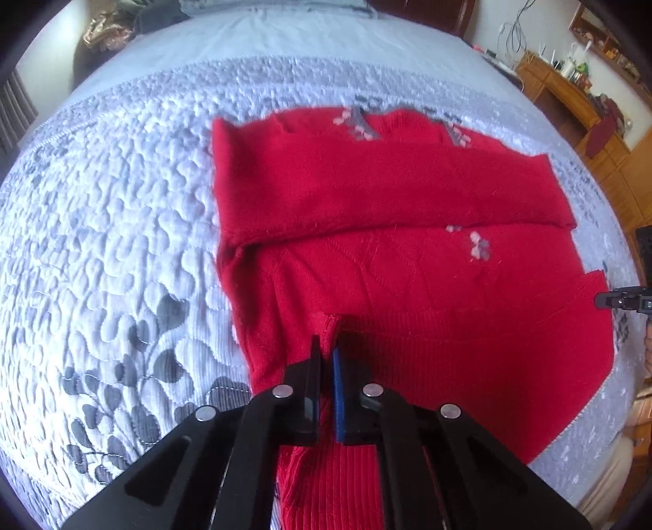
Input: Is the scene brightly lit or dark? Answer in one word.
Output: Bright
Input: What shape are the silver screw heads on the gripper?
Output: The screw heads are round.
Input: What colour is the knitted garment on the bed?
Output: The knitted garment is red.
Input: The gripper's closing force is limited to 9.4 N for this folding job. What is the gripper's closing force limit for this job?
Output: The closing force limit is 9.4 N.
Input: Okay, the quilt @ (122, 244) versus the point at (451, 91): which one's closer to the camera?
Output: The quilt @ (122, 244) is the nearer one.
